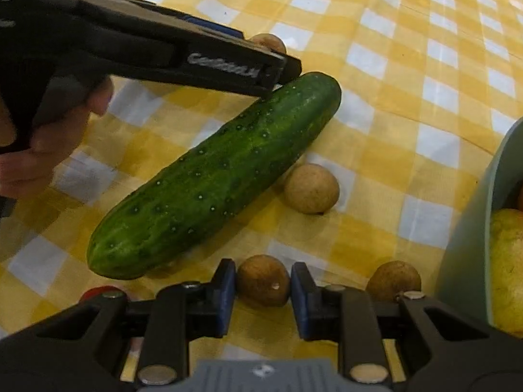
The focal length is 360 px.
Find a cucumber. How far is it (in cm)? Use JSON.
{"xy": [177, 209], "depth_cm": 14.5}
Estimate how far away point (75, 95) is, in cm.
13.4
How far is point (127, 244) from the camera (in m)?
0.137
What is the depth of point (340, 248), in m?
0.179
